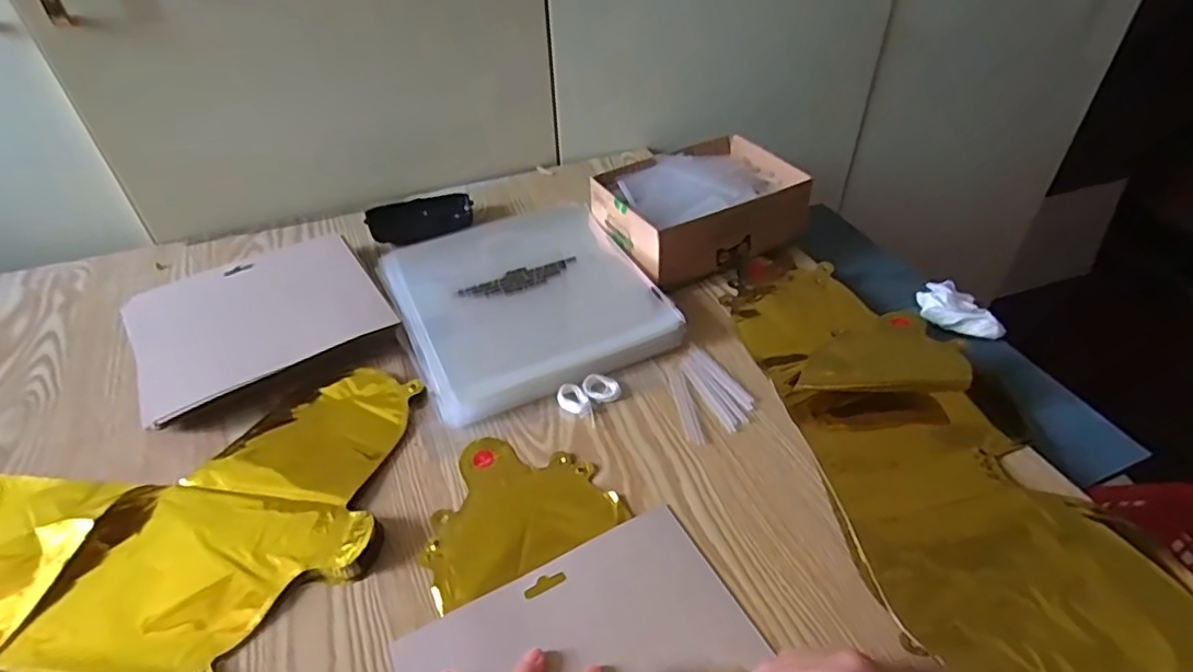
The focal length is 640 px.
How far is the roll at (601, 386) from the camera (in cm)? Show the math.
Edge pixels: (582, 388), (622, 388)
Actual size ≈ 3.2 cm
Size in pixels = 622 - 582 = 40 px
Depth = focal length × actual size / size in pixels = 640 × 3.2 / 40 = 51.2 cm
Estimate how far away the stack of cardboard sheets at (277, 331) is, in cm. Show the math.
Edge pixels: (137, 394), (379, 290)
Actual size ≈ 23.5 cm
Size in pixels = √((379 - 137)² + (394 - 290)²) = 263 px
Depth = focal length × actual size / size in pixels = 640 × 23.5 / 263 = 57.2 cm
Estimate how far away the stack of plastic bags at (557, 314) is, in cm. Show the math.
Edge pixels: (428, 389), (670, 298)
Actual size ≈ 23.8 cm
Size in pixels = √((670 - 428)² + (389 - 298)²) = 259 px
Depth = focal length × actual size / size in pixels = 640 × 23.8 / 259 = 58.8 cm
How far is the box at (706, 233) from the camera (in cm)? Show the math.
Edge pixels: (614, 238), (809, 174)
Actual size ≈ 20.6 cm
Size in pixels = √((809 - 614)² + (238 - 174)²) = 205 px
Depth = focal length × actual size / size in pixels = 640 × 20.6 / 205 = 64.3 cm
